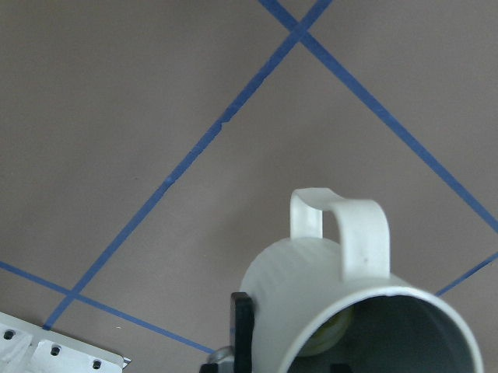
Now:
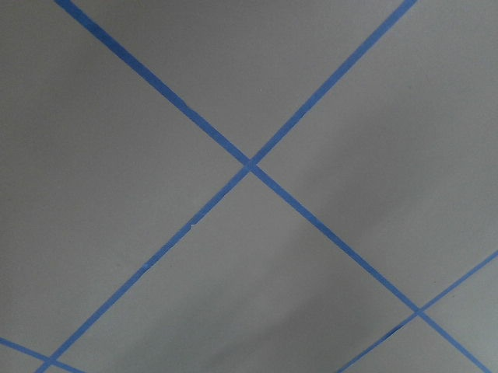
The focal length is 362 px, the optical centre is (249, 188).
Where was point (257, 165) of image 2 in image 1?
[308, 30]
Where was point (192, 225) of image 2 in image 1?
[224, 124]
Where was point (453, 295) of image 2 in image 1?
out of view
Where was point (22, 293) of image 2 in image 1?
[29, 214]
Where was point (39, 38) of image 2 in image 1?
out of view
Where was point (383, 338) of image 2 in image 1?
[464, 276]
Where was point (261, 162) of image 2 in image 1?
[313, 26]
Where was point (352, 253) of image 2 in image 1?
[433, 163]
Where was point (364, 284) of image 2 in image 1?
[446, 205]
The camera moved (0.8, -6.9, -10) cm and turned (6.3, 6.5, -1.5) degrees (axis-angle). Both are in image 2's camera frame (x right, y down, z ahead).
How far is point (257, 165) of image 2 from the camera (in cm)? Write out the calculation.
In image 1: (308, 30)
Lens distortion: small
With the camera's turn undone = (308, 30) rotated by (-6.3, -6.5, 1.5) degrees = (268, 78)
Shift in y = 78 - 165 = -87 px
Pixels from centre = 78 - 188 = -110 px
Depth = (focal length * move down - pixels from centre * move ahead) / shift = (362 * (-6.9) - (-110) * (-10)) / (-87) = (-2497.8 - 1100) / (-87) = -3597.8 / (-87) = 41.4 cm
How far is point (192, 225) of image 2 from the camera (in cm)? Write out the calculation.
In image 1: (224, 124)
Lens distortion: small
With the camera's turn undone = (224, 124) rotated by (-6.3, -6.5, 1.5) degrees = (184, 163)
Shift in y = 163 - 225 = -62 px
Pixels from centre = 163 - 188 = -25 px
Depth = (focal length * move down - pixels from centre * move ahead) / shift = (362 * (-6.9) - (-25) * (-10)) / (-62) = (-2497.8 - 250) / (-62) = -2747.8 / (-62) = 44.3 cm
